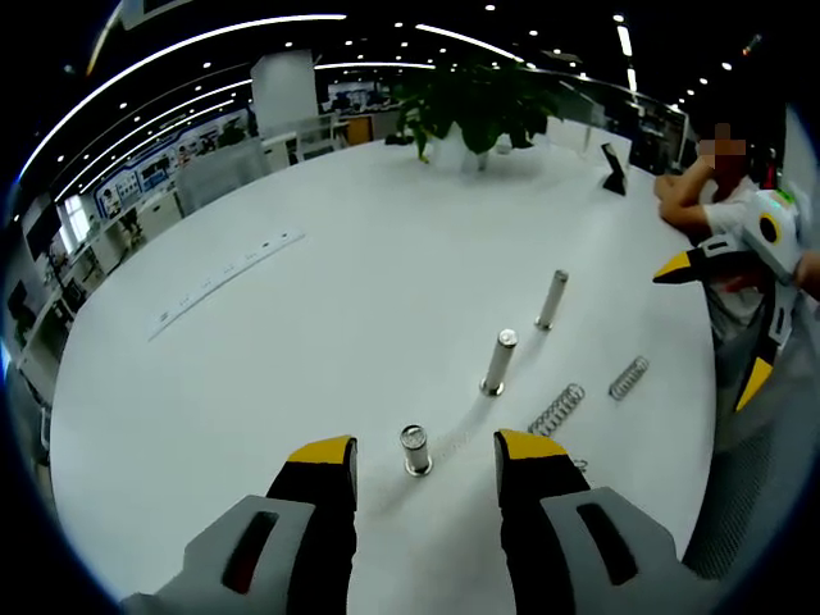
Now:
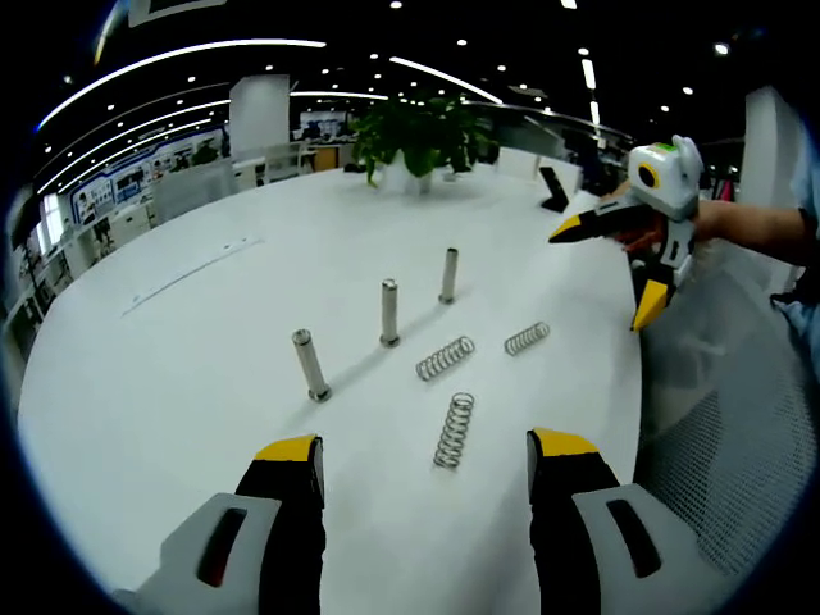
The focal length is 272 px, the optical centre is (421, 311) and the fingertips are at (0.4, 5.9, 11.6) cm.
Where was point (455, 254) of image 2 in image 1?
[563, 280]
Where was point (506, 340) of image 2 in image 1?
[611, 383]
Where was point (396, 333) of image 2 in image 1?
[501, 382]
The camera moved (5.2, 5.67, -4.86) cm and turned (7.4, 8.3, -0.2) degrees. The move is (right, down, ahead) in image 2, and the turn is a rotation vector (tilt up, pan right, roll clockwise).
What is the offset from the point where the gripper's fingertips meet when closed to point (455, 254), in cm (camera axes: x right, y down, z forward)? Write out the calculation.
Match in image 1: (563, 280)
Lens distortion: small
With the camera's turn undone = (563, 280) rotated by (-7.4, -8.3, 0.2) degrees = (515, 317)
Shift in y = 317 - 254 = 63 px
Pixels from centre = 317 - 311 = 6 px
Depth = (focal length * move down - pixels from centre * move ahead) / shift = (272 * 5.67 - 6 * (-4.86)) / 63 = (1542.24 - (-29.16)) / 63 = 1571.4 / 63 = 24.9 cm
Right of the camera = (x - centre x) * depth / focal length = (455 - 421) * 24.9 / 272 = 3.1 cm
Down from the camera = (y - centre y) * depth / focal length = (254 - 311) * 24.9 / 272 = -5.2 cm
From the fingertips = (right, down, depth) - fingertips = (3.1, -5.2, 24.9) - (0.4, 5.9, 11.6) = (2.7, -11.1, 13.3) cm
Would the fingertips close on that exact spot? no
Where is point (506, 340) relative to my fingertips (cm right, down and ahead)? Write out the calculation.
Match in image 1: (611, 383)
Lens distortion: too large to triangulate
Depth by eye: about 23.7 cm
Right of the camera: about 7.7 cm
Down from the camera: about 2.6 cm
From the fingertips = (right, down, depth) - fingertips = (7.7, 2.6, 23.7) - (0.4, 5.9, 11.6) = (7.3, -3.3, 12.1) cm
Would the fingertips close on that exact spot? no
